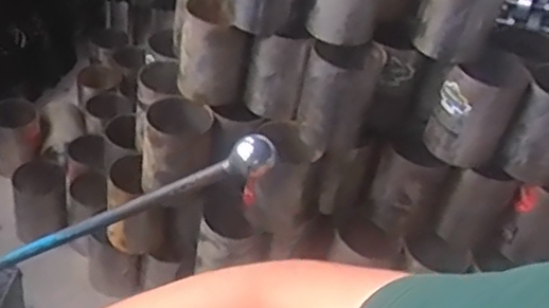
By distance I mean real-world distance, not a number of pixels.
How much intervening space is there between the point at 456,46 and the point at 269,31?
0.229 metres

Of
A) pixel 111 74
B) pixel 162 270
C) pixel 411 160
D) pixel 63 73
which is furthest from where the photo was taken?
pixel 63 73

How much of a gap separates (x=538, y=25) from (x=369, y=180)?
2.902 ft

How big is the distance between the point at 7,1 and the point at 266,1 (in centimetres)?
80.4

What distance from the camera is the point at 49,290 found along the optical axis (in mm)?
1170

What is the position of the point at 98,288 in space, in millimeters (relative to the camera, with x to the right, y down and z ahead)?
(-287, 219, 1093)

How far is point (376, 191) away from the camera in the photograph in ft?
3.213

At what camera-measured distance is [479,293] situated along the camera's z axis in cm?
34.1

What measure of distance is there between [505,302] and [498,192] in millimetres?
638

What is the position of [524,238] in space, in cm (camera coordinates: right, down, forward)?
(33.6, 11.3, 96.9)

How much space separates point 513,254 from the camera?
987 millimetres

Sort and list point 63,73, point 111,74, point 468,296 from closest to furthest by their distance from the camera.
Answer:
point 468,296 < point 111,74 < point 63,73

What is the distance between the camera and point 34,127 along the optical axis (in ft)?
4.168

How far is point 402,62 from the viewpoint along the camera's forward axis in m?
0.889

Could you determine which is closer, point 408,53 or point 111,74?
point 408,53

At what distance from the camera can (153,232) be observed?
1025 millimetres

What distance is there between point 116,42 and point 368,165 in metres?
0.752

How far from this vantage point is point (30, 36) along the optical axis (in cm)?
145.6

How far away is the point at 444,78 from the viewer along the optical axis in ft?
2.922

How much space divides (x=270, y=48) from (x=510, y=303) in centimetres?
60.5

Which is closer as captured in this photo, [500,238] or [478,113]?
[478,113]

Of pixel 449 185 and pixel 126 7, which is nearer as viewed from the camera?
pixel 449 185

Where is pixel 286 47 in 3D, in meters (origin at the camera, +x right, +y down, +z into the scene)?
(0.015, -0.138, 0.872)
